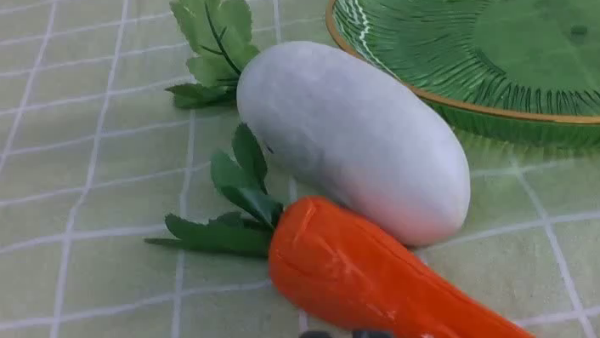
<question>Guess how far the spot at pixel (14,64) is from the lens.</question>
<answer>465 mm</answer>
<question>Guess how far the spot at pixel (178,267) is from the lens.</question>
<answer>309 mm</answer>
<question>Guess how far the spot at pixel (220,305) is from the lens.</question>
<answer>289 mm</answer>
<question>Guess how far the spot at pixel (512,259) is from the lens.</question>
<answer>280 mm</answer>
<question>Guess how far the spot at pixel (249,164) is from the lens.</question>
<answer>310 mm</answer>
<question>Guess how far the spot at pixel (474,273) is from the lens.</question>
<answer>278 mm</answer>
